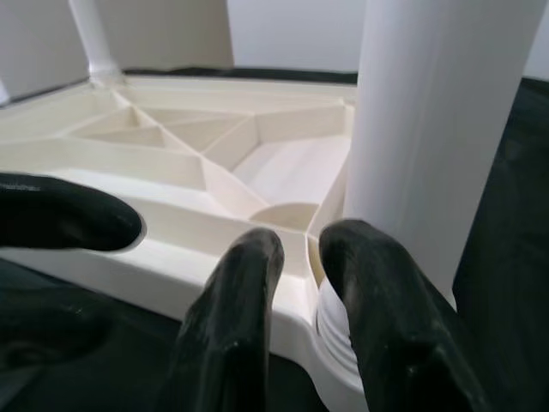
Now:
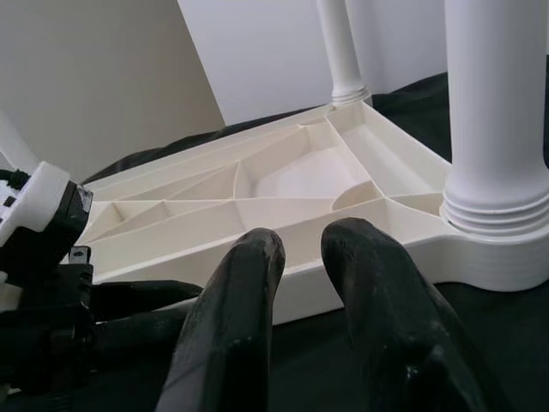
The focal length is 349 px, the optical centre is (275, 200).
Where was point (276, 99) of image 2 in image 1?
[307, 55]
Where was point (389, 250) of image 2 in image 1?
on the gripper
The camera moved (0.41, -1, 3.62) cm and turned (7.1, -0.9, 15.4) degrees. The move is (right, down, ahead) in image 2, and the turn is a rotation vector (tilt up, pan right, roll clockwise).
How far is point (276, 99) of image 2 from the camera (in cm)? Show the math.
Match in image 1: (307, 55)
Lens distortion: small
Without the rotation = (307, 55) rotated by (-7.1, 0.9, -15.4) degrees = (279, 99)
Shift in x = 279 - 276 = 3 px, too small to triangulate
Estimated depth ≈ 63.2 cm
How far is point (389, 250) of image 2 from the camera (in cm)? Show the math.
Match in image 1: it moves with the camera, so can't triangulate
Estimated depth ≈ 7.4 cm
